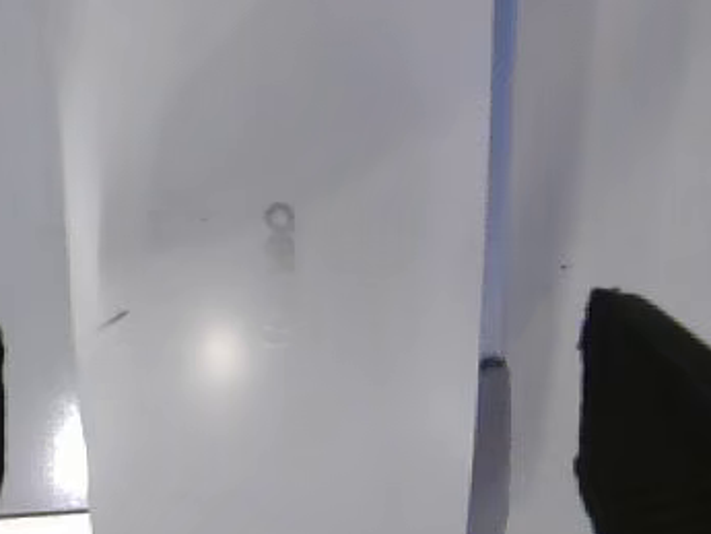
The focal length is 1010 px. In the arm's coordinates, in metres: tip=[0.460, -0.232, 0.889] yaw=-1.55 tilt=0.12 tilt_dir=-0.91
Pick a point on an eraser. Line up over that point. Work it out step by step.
Eraser: at (271, 188)
Spot straight below the gripper: (268, 262)
Gap right in the picture ≈ 0.001 m
Gap up in the picture ≈ 0.011 m
Picture right, in the arm's axes = (cos(yaw), sin(yaw)) = (cos(-1.55), sin(-1.55)) = (0.021, -1.000)
Picture up, in the arm's axes = (-sin(yaw), cos(yaw)) = (1.000, 0.021)
Move = gap right × picture right + gap up × picture up = 0.001 × (0.021, -1.000) + 0.011 × (1.000, 0.021) = (0.011, -0.001) m
Goal = tip + move = (0.460, -0.232) + (0.011, -0.001) = (0.471, -0.233) m
Distance to move = √(0.011² + (-0.001)²) = 0.011 m
Lined up before the move (within 0.02 m)? 0.011 < 0.02, so yes
